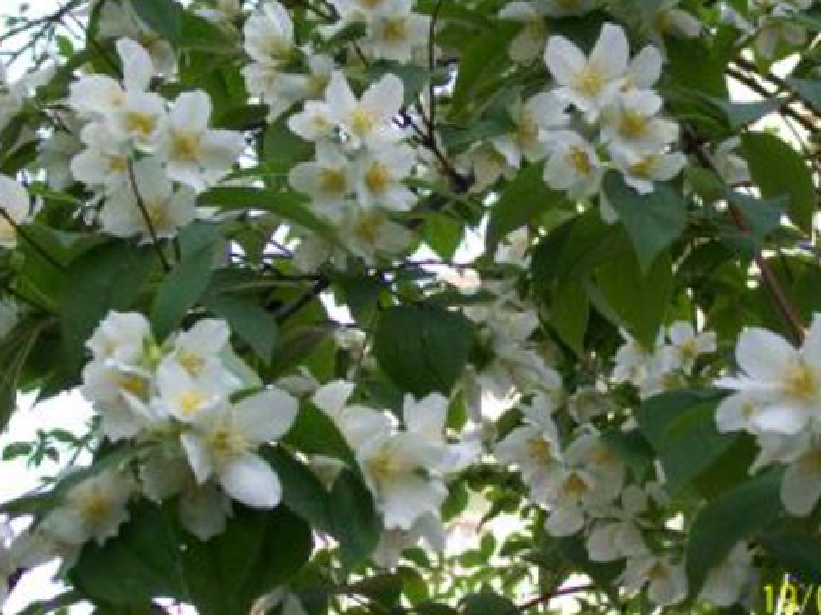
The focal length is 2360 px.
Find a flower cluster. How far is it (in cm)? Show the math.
Position in the image: (146, 149)
Opposite edges: (116, 44), (178, 227)
Span in the image = sqrt((178 - 116)^2 + (227 - 44)^2) = 193 px
Actual span: about 6.4 cm
Depth = focal length * actual span / span in the image = 2360 * 6.4 / 193 = 78.3 cm
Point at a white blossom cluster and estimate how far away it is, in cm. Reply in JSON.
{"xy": [811, 406], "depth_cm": 70.9}
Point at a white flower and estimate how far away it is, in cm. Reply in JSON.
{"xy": [783, 379], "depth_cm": 71.8}
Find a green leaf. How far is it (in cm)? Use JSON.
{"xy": [242, 572], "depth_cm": 69.3}
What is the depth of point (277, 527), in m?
0.703
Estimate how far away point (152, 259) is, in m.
0.788
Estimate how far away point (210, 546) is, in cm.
69.4
